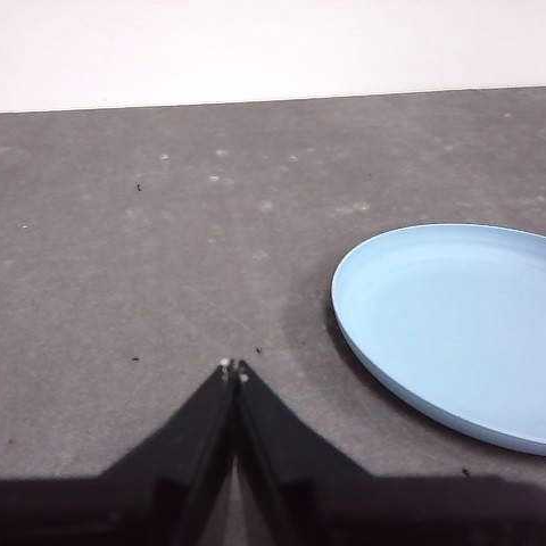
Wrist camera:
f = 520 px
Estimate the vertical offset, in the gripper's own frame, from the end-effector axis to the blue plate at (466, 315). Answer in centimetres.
For the arm to point straight at the blue plate at (466, 315), its up/down shift in the tool frame is 7 cm down.

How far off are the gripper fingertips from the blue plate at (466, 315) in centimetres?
The straight-line distance between the gripper tips and the blue plate is 24 cm.

